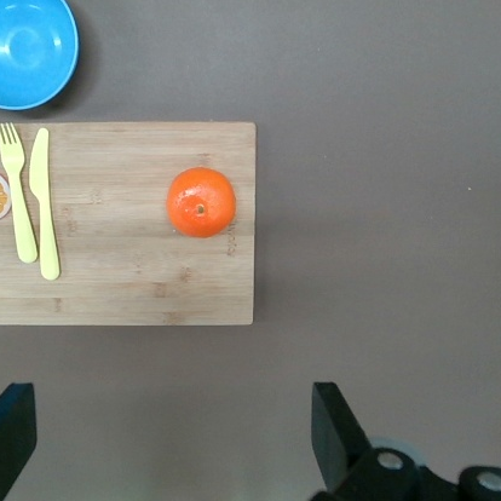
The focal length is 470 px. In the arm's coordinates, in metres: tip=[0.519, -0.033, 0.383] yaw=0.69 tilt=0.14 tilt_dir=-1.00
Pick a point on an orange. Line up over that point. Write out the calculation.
Orange: pixel (202, 197)
Spot straight below the gripper: (199, 206)
Error right in the image ≈ 0.004 m
Error up in the image ≈ 0.007 m
Image right, in the arm's axes = (cos(yaw), sin(yaw)) = (cos(0.69), sin(0.69)) = (0.771, 0.637)
Image up, in the arm's axes = (-sin(yaw), cos(yaw)) = (-0.637, 0.771)
Move = error right · image right + error up · image up = 0.004 · (0.771, 0.637) + 0.007 · (-0.637, 0.771) = (-0.001, 0.008) m
New position = tip + move = (0.519, -0.033) + (-0.001, 0.008) = (0.518, -0.025) m
Distance to move = √((-0.001)² + 0.008²) = 0.008 m
Lined up before moving (within 0.02 m)? 0.008 < 0.02, so yes
